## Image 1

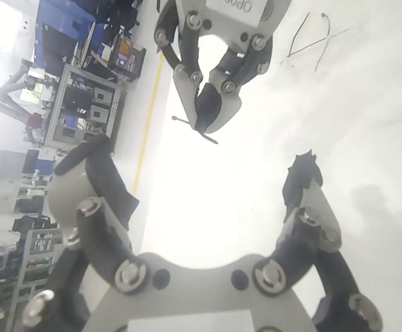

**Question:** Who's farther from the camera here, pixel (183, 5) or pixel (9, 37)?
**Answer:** Pixel (9, 37), by depth.

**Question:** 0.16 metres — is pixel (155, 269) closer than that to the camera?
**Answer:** yes

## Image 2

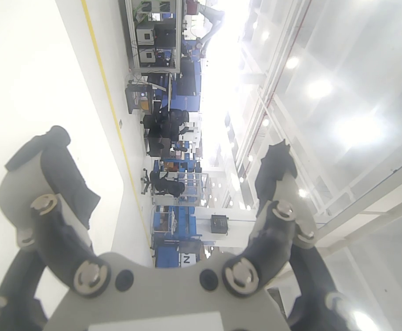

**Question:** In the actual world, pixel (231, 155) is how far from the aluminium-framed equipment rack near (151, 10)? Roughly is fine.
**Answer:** The distance is about 6.5 metres.

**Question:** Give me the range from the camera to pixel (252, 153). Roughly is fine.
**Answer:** Close to 8.6 metres.

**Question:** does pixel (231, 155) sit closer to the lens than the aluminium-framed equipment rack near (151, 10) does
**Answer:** no

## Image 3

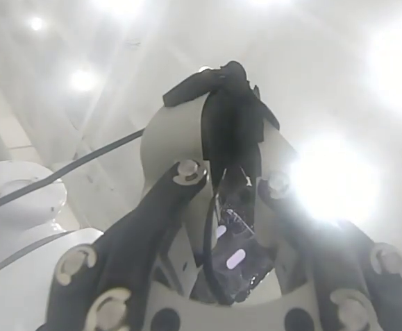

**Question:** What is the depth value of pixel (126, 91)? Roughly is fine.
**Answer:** 6.2 metres from the camera.

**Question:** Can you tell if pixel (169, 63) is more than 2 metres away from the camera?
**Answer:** yes

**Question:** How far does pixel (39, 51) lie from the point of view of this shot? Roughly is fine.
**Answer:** Around 6.4 metres.

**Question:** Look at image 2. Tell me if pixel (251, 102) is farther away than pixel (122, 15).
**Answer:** yes

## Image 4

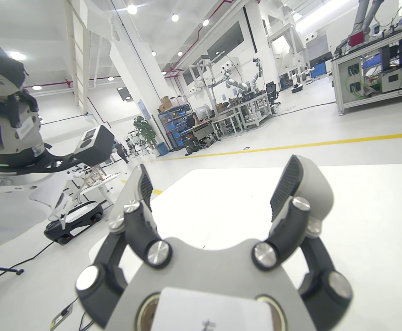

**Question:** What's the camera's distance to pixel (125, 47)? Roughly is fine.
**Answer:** Its depth is about 4.8 metres.

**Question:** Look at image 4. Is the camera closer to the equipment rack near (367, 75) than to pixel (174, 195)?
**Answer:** no

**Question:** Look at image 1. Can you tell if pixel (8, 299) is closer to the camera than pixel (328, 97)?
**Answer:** no

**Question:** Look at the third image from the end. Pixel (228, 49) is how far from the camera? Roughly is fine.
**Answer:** Roughly 7.3 metres from the viewpoint.

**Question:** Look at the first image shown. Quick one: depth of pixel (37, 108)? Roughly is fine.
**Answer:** The camera is 3.2 metres from pixel (37, 108).

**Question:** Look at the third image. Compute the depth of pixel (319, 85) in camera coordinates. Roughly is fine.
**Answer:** Approximately 4.7 metres.

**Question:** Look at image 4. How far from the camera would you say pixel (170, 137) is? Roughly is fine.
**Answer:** Somewhere near 5.7 metres.

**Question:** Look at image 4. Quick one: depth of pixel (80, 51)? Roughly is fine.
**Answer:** Somewhere near 5.1 metres.

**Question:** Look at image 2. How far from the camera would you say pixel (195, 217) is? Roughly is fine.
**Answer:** About 7.7 metres.

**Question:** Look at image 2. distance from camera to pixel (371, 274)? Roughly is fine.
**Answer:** Estimated at 5.5 metres.

